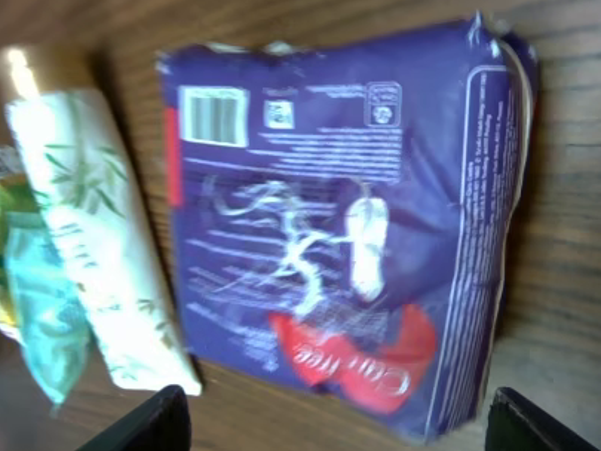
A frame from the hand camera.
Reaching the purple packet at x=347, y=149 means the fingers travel 3 millimetres to the right, 36 millimetres up and 66 millimetres forward.
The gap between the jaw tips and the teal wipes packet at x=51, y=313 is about 254 millimetres.
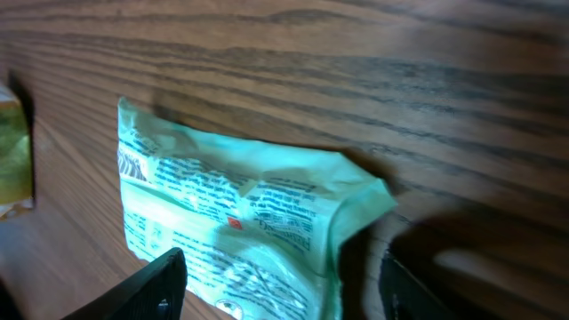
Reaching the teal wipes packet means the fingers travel 7 millimetres to the left, 16 millimetres up and 10 millimetres forward.
